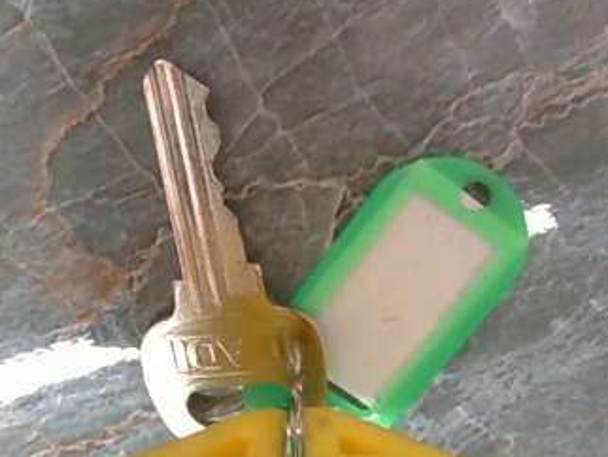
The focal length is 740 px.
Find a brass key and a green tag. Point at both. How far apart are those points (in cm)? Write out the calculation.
Brass key: at (225, 340), depth ≈ 9.6 cm
Green tag: at (431, 250), depth ≈ 9.3 cm
Offset across the image ≈ 2.9 cm
Depth offset = 9.6 - 9.3 = 0.3 cm
Straight-line distance = sqrt(offset across the image^2 + depth offset^2) = sqrt(2.9^2 + 0.3^2) = 2.9 cm
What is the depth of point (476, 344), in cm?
10.4
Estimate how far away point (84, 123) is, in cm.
9.2
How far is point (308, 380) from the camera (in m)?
0.10
